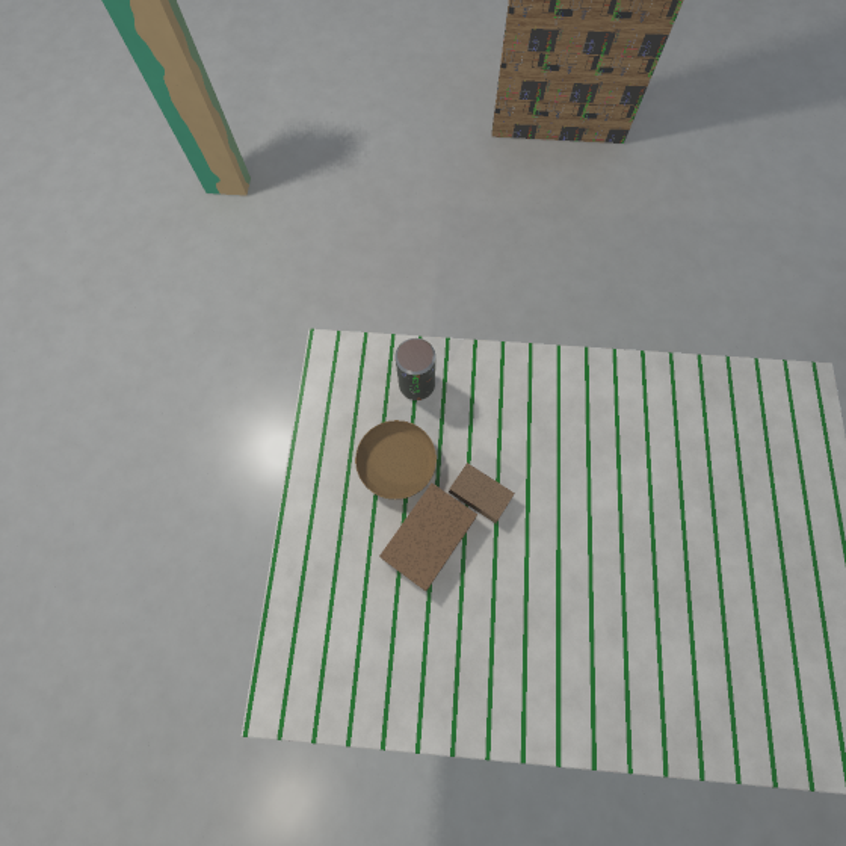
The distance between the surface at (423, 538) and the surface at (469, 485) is 0.115 m.
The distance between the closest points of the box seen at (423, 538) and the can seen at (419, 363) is 0.160 m.
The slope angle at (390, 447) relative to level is 0 degrees.
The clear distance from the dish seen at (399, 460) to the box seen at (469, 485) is 0.035 m.
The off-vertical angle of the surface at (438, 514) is 90 degrees.
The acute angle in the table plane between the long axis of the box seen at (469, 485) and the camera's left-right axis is 34 degrees.
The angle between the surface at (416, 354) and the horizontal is 0 degrees.
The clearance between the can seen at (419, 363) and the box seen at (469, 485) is 0.144 m.
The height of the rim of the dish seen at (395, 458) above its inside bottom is 0.026 m.
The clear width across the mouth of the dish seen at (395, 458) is 0.134 m.
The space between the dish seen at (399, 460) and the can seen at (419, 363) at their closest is 0.051 m.
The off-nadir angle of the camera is 19 degrees.
